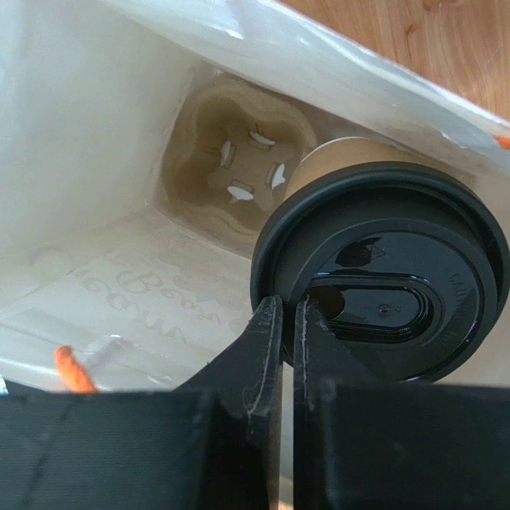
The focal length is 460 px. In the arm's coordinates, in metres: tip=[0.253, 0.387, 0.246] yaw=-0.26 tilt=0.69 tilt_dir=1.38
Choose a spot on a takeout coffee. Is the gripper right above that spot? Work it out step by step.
Takeout coffee: at (382, 265)
Spot straight below the gripper: (305, 221)
Gap right in the image ≈ 0.029 m
Gap up in the image ≈ 0.016 m (measured parallel to the ground, though from here the point appears below the landing spot)
Image right, in the arm's axes = (cos(yaw), sin(yaw)) = (cos(-0.26), sin(-0.26)) = (0.966, -0.257)
Image up, in the arm's axes = (-sin(yaw), cos(yaw)) = (0.257, 0.966)
Move = gap right * image right + gap up * image up = 0.029 * (0.966, -0.257) + 0.016 * (0.257, 0.966) = (0.032, 0.008) m
Goal = tip + move = (0.253, 0.387) + (0.032, 0.008) = (0.285, 0.395) m
Length of the move = sqrt(0.032^2 + 0.008^2) = 0.033 m
Lined up (within 0.02 m)? 0.033 >= 0.02, so no
